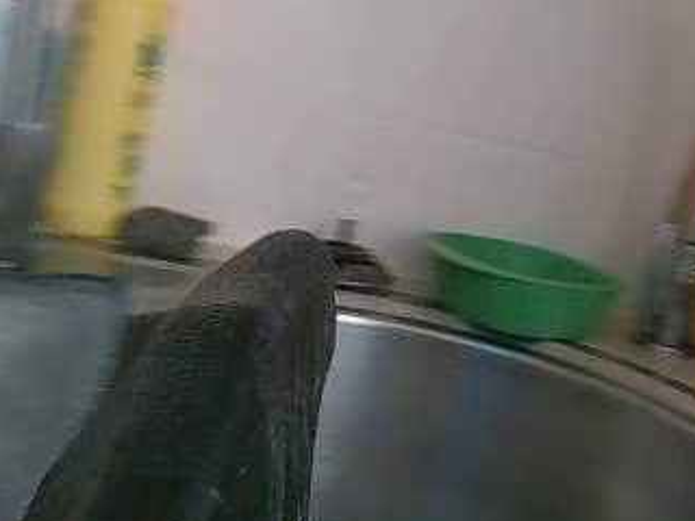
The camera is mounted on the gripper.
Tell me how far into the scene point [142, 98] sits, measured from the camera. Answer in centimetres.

Estimated at 55.3 cm.

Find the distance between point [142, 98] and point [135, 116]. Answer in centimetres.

approx 1.1 cm

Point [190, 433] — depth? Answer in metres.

About 0.063 m.

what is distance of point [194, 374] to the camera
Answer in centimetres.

Looks like 6.8 cm.

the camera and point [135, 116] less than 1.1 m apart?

yes

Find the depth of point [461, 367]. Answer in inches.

Roughly 21.7 in from the viewpoint.

